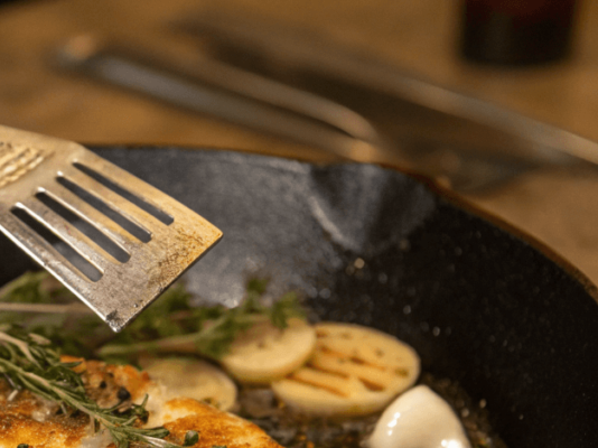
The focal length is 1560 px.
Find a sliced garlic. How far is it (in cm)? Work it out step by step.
Pixel: (348, 373)
Edge pixels: (274, 392), (418, 354)
Size in the image = sqrt((418 - 274)^2 + (392 - 354)^2) = 149 px
True size: about 4.3 cm
Distance = focal length * true size / size in the image = 1560 * 4.3 / 149 = 45.0 cm
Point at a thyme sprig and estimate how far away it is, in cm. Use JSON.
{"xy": [25, 364], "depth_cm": 42.4}
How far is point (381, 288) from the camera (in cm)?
48.4
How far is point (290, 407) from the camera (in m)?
0.453
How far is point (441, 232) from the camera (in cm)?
46.4
